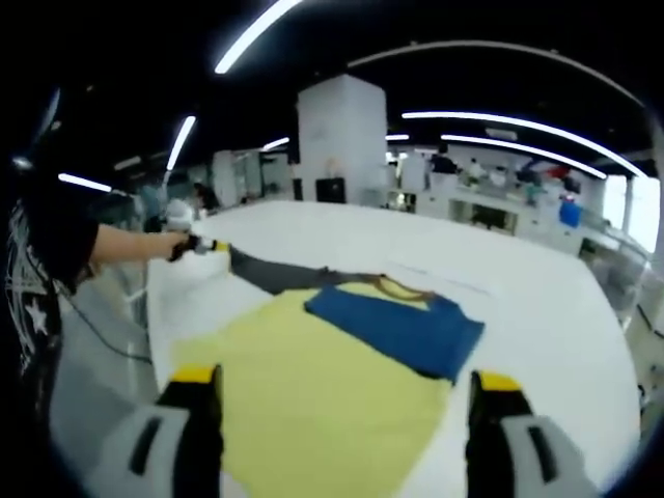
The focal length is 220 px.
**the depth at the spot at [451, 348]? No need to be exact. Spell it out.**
twenty-seven centimetres

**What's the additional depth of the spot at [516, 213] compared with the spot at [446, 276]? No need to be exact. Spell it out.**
one hundred fifteen centimetres

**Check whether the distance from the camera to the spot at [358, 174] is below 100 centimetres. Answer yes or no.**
no

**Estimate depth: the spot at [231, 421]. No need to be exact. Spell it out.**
eighteen centimetres

